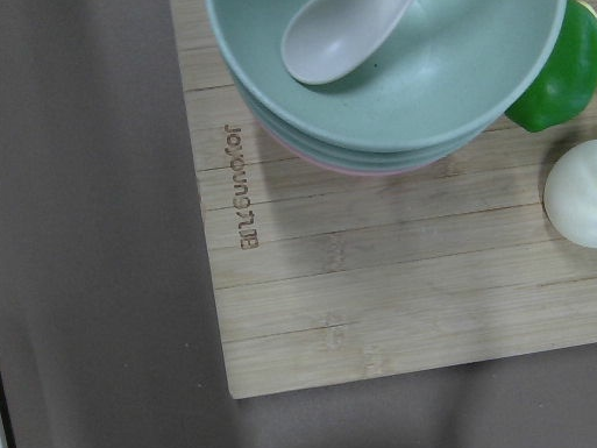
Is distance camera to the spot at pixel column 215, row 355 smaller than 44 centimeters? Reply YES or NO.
YES.
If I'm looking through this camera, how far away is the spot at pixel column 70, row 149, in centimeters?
32
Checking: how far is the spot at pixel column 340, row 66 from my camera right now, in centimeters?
24
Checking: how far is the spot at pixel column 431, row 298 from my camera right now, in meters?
0.30
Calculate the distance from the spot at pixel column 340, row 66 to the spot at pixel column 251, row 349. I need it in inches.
6
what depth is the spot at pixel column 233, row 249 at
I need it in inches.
12
